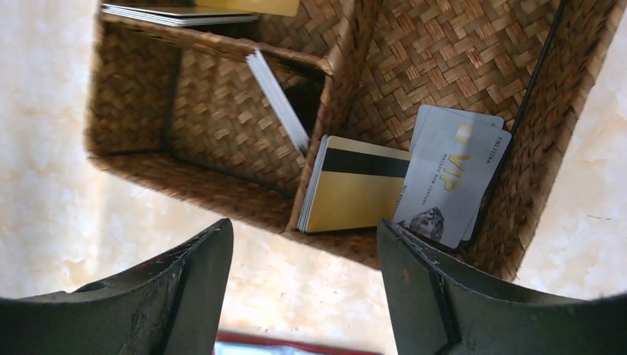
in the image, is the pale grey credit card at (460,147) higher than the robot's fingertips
yes
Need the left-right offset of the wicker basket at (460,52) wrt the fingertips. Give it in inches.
right 3.9 inches
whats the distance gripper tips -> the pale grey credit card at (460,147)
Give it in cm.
~12.4 centimetres
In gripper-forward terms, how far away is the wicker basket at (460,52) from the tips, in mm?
~115 millimetres
